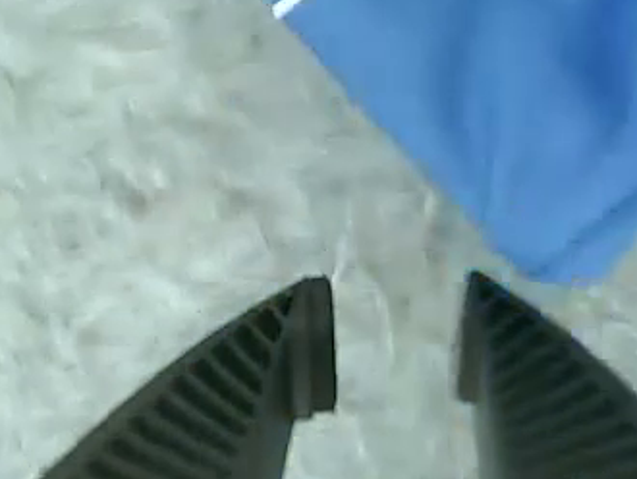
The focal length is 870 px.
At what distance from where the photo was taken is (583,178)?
0.19 meters

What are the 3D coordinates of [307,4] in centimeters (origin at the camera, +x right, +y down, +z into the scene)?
(-0.3, -5.5, 20.0)

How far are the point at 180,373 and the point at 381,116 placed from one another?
0.363ft

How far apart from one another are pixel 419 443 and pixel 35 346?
4.35 inches

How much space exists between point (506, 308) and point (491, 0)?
0.298ft

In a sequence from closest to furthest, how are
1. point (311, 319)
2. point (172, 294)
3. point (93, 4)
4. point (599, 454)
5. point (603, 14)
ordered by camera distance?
point (599, 454)
point (311, 319)
point (603, 14)
point (93, 4)
point (172, 294)

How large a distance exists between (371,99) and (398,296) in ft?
0.19

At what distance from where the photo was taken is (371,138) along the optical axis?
22.5 centimetres

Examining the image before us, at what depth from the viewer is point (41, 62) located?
22.7cm

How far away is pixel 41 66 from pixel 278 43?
61 millimetres

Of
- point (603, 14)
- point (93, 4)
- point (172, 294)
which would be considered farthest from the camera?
point (172, 294)

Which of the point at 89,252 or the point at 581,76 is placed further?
the point at 89,252

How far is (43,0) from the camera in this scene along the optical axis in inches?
8.72

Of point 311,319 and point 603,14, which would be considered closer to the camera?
point 311,319

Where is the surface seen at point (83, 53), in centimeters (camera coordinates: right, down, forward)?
(-6.0, -4.8, 22.5)

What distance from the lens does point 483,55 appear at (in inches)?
7.58

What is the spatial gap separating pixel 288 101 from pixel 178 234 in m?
0.05

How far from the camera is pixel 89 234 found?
0.24 m

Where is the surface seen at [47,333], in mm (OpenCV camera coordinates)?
(-74, 25, 251)

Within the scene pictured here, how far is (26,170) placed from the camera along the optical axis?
236mm

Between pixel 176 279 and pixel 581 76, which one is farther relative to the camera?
pixel 176 279

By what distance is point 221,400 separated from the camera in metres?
0.11

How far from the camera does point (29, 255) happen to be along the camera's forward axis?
244 mm
